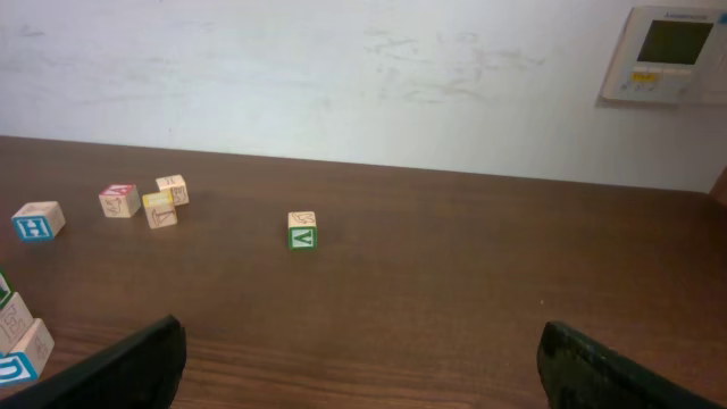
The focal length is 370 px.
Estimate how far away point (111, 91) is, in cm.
59.2
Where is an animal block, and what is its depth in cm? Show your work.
Location: (301, 219)
Endpoints: (303, 211), (303, 249)
Apparent span = 249 - 211 = 38 px
Actual span ~ 4.1 cm
Distance from the camera = focal length * actual span / apparent span = 370 * 4.1 / 38 = 39.9 cm
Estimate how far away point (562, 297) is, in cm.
36.8
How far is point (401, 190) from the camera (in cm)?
55.0
